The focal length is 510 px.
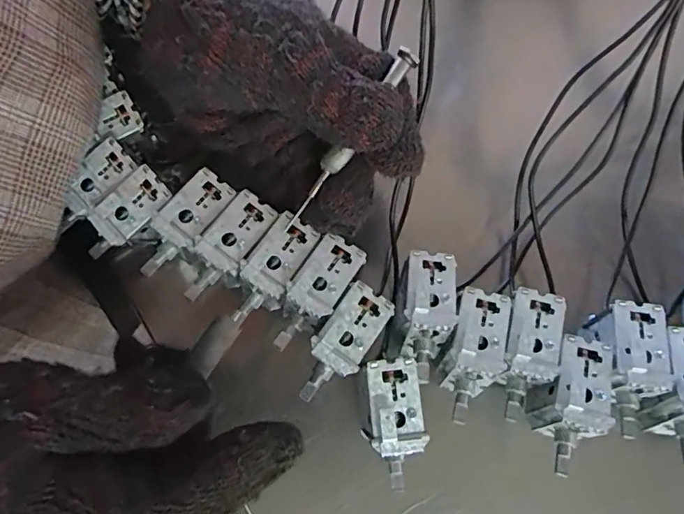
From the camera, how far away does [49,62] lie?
0.694ft

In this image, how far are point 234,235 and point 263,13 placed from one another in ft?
0.315

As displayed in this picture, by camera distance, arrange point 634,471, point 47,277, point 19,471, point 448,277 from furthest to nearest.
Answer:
point 634,471, point 47,277, point 448,277, point 19,471

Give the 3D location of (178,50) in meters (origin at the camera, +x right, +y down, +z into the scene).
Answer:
(-0.071, -0.089, 0.218)

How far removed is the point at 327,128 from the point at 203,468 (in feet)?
0.459

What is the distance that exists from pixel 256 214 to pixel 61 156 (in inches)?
3.47

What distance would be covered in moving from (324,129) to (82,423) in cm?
14.5

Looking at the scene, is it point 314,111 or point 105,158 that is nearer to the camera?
point 314,111

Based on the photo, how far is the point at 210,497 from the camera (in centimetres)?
17.6

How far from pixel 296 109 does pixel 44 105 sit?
10.7 cm

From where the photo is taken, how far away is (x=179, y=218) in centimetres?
23.8

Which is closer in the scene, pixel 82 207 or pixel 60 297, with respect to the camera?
pixel 82 207

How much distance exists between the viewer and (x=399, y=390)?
214mm

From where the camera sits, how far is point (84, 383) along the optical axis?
178 millimetres

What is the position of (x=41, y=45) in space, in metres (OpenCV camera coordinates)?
(-0.123, -0.086, 0.207)

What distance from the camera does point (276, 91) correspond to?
21.2cm

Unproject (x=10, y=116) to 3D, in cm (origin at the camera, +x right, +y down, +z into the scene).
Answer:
(-13.6, -5.8, 20.8)

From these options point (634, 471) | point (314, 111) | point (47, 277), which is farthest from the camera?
point (634, 471)

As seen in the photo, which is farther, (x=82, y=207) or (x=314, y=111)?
(x=82, y=207)

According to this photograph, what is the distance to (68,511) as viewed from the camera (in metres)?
0.165

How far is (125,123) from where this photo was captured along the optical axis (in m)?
0.260

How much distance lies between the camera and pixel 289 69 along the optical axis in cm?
20.6

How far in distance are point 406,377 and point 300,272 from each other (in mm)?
64
